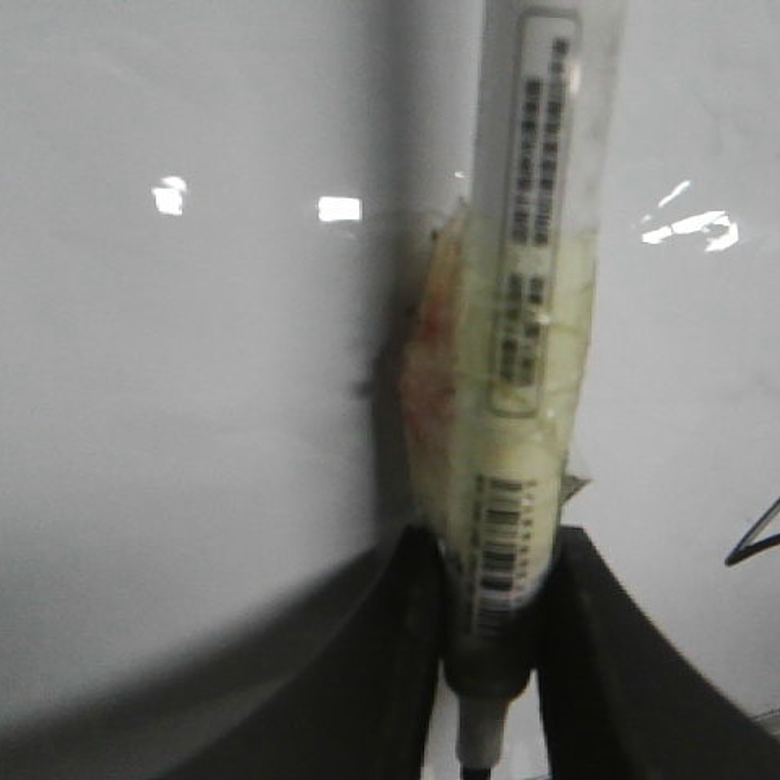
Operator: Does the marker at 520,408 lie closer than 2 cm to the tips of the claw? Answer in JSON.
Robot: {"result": false}
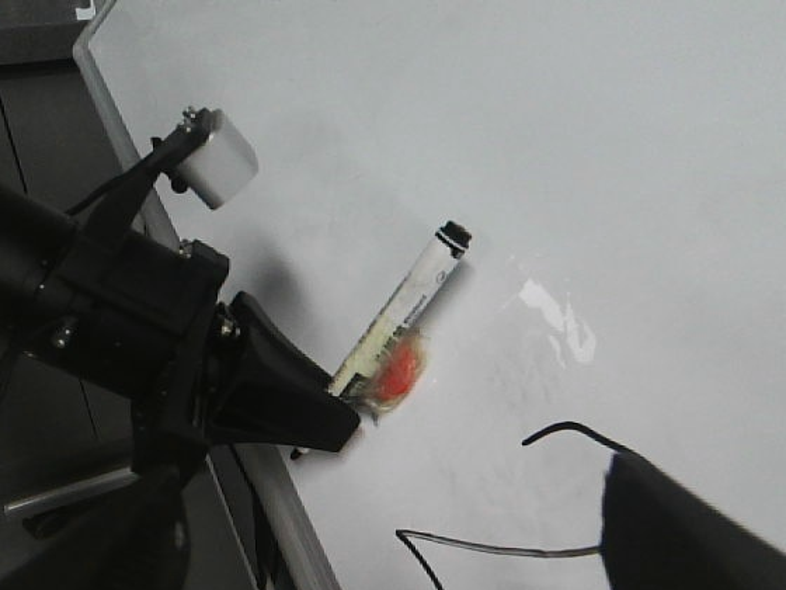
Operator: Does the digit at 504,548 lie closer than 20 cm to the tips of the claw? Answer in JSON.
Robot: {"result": true}
